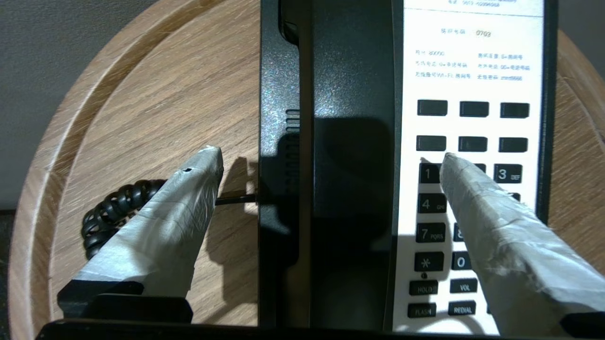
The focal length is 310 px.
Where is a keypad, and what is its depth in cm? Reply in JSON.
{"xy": [427, 260], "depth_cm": 15.9}
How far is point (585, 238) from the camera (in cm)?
22.0
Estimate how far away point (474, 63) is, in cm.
15.5
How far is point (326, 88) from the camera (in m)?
0.14
